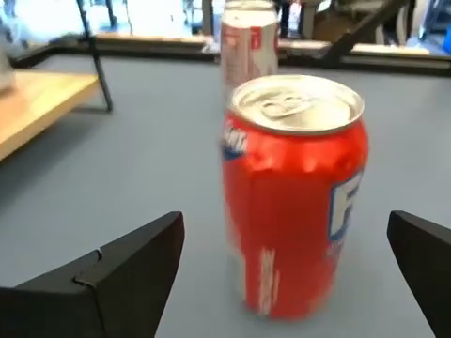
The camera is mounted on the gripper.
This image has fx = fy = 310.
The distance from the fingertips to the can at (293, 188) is 14 mm.
